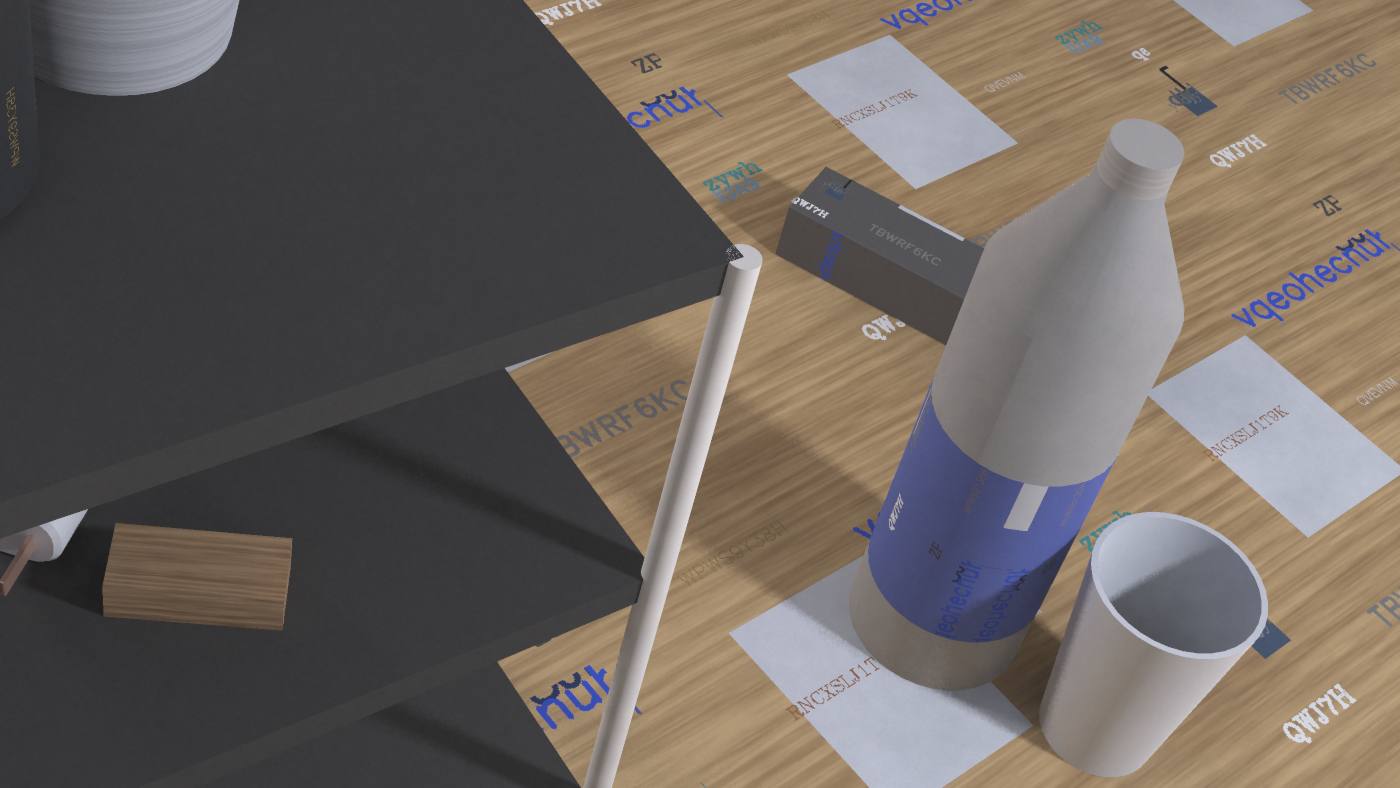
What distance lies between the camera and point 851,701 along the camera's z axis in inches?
38.08

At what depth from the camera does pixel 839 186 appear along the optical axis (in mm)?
1165

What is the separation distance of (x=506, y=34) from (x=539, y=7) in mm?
729

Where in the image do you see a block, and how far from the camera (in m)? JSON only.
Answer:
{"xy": [197, 577], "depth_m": 0.581}

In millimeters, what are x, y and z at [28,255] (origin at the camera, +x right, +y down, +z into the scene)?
(-161, -33, 486)

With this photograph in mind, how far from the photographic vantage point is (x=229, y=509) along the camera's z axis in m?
0.617

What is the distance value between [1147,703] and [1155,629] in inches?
2.73

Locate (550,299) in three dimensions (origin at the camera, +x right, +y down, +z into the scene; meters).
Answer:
(-0.038, -0.024, 0.509)

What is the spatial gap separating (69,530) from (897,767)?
47.3 cm

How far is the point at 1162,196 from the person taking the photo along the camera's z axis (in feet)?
2.605

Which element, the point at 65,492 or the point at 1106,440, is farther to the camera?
the point at 1106,440

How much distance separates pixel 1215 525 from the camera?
1091mm

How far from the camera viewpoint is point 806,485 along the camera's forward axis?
3.464 feet

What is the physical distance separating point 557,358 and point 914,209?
26.5 centimetres

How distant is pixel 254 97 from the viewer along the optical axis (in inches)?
21.25

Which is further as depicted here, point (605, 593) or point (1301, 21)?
point (1301, 21)

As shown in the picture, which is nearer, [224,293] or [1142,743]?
[224,293]

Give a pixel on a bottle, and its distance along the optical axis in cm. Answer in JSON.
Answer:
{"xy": [1024, 418], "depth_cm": 84.5}

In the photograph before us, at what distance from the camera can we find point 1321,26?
1.445m
